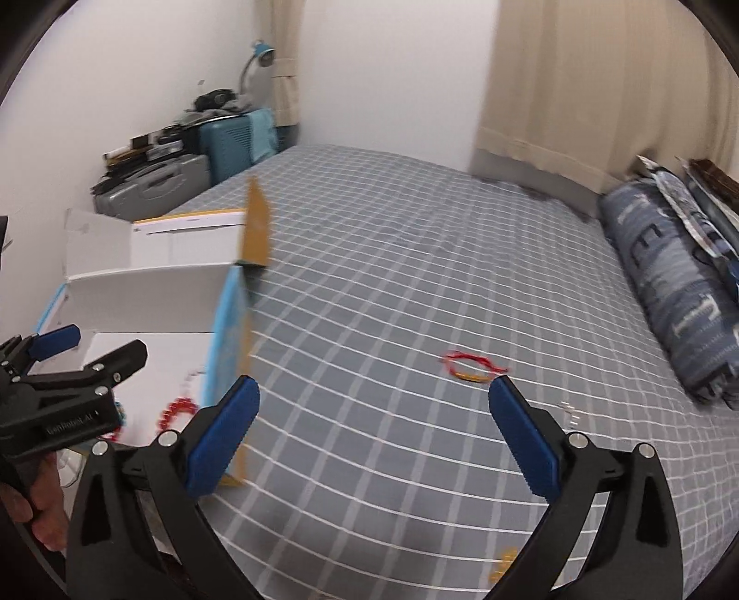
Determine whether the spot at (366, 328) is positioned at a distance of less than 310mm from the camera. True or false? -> False
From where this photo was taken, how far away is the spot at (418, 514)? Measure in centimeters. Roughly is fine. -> 22cm
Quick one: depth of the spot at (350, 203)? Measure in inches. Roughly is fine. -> 32in
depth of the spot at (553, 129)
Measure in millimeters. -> 713mm
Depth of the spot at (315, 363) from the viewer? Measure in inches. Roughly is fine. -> 14in
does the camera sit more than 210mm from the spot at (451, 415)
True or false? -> True
